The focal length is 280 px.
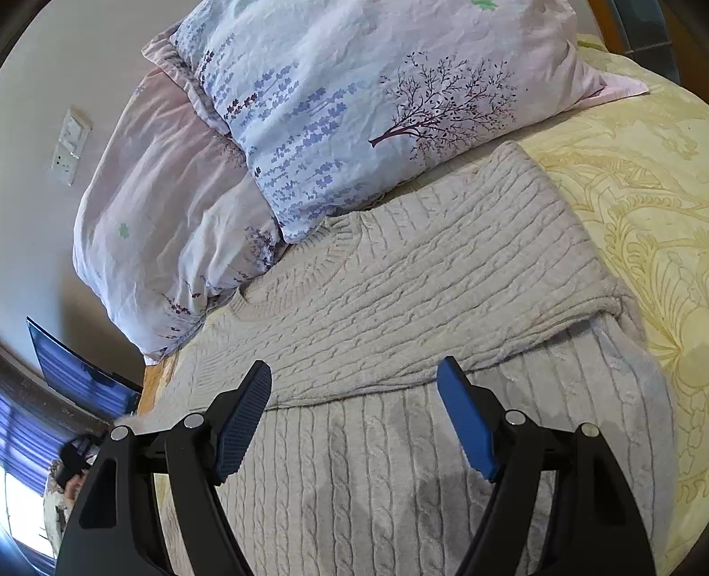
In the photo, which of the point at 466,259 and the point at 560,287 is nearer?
the point at 560,287

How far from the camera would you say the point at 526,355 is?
0.380 ft

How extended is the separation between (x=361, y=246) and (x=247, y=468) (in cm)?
21.7

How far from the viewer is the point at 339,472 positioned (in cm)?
14.2

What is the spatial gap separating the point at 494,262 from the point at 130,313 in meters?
0.540

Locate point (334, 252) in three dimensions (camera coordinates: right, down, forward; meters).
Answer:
(-0.019, -0.034, 0.269)

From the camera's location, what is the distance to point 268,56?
0.194 meters

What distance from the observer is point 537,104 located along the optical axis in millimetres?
168

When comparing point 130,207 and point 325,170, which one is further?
point 130,207

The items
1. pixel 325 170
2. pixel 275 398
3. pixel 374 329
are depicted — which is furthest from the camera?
pixel 325 170

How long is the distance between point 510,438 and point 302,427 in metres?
0.153

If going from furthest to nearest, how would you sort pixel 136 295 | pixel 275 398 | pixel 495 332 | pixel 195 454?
pixel 136 295 > pixel 275 398 > pixel 495 332 > pixel 195 454

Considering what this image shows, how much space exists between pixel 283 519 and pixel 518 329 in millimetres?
191

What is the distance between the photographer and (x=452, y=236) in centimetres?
18.5

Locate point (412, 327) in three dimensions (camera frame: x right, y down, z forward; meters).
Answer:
(0.036, 0.024, 0.170)

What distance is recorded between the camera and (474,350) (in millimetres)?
136

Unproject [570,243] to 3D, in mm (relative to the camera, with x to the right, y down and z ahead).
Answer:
(113, -23, 113)

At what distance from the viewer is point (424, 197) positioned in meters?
0.224

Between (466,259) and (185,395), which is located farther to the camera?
(185,395)

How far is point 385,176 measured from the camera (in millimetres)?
240

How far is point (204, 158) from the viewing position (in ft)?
0.940

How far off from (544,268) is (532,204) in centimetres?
4.7

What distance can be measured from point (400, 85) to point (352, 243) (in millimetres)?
148
